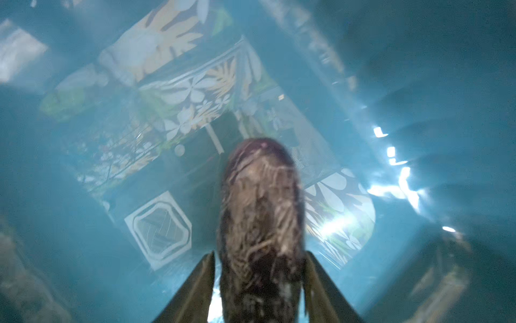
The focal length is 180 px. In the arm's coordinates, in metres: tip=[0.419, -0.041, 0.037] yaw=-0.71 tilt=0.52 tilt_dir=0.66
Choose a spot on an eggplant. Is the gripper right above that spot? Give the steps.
Eggplant: pixel (259, 223)
Going straight down, the gripper lands at: (257, 264)
Offset right in the image ≈ -0.001 m
Offset up in the image ≈ 0.026 m
Image right, in the arm's axes = (cos(yaw), sin(yaw)) = (cos(-0.71), sin(-0.71)) = (0.758, -0.652)
Image up, in the arm's axes = (-sin(yaw), cos(yaw)) = (0.652, 0.758)
Move = offset right * image right + offset up * image up = -0.001 * (0.758, -0.652) + 0.026 * (0.652, 0.758) = (0.016, 0.020) m
New position = tip + move = (0.419, -0.041) + (0.016, 0.020) = (0.435, -0.021) m
Distance to move = sqrt(0.016^2 + 0.020^2) = 0.026 m
Lined up (within 0.02 m)? 0.026 >= 0.02, so no
